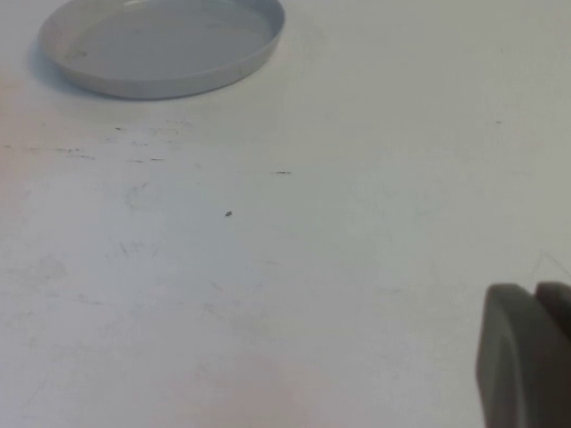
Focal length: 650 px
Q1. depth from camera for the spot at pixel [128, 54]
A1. 19.1 inches

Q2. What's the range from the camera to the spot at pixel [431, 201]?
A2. 13.7 inches

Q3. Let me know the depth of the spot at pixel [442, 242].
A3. 12.8 inches

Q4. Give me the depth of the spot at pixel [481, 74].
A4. 17.8 inches

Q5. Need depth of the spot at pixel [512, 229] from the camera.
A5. 13.0 inches

